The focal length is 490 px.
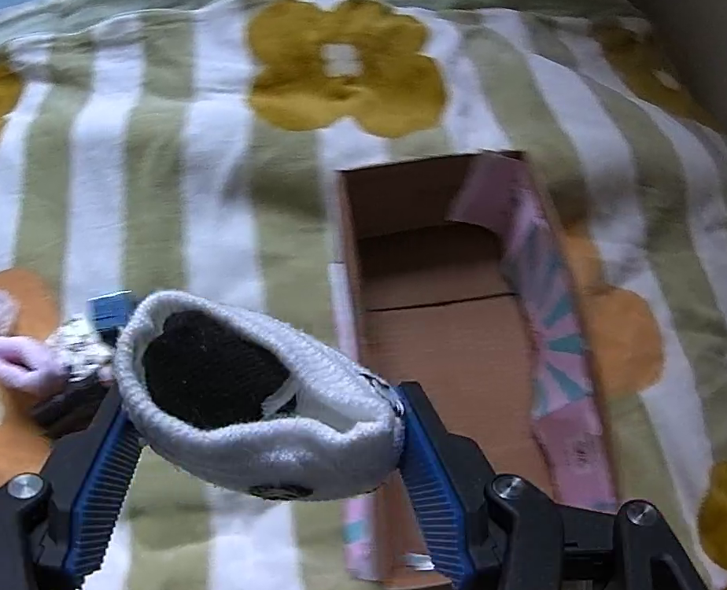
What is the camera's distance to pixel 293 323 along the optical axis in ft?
1.323

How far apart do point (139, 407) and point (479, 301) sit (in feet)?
1.201

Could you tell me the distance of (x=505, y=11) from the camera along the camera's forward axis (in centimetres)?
58.2

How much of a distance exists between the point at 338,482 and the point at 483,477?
28 millimetres

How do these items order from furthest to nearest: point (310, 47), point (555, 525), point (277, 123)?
point (310, 47), point (277, 123), point (555, 525)

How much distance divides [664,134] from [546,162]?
17.4 centimetres

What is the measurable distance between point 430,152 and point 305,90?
159mm

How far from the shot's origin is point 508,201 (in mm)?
413

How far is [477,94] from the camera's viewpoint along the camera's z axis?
48.2 centimetres

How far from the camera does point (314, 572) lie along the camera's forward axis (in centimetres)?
30.9

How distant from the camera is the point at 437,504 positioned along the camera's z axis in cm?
8.1

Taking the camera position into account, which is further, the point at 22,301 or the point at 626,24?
the point at 626,24

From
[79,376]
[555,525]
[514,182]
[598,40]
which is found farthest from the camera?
[598,40]

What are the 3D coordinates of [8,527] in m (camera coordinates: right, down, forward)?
(-0.052, 0.038, 0.053)

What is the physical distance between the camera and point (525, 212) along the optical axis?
1.269 ft

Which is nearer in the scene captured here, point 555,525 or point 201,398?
point 555,525

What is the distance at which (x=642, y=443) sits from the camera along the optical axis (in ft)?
1.207

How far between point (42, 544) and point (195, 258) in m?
0.382

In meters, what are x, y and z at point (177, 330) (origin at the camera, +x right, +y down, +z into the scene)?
(-0.038, 0.008, 0.094)

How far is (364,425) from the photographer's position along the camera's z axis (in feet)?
0.289

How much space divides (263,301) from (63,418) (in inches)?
7.86

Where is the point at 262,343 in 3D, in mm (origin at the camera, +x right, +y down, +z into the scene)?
(-20, 10, 95)

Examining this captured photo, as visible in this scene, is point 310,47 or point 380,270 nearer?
point 380,270
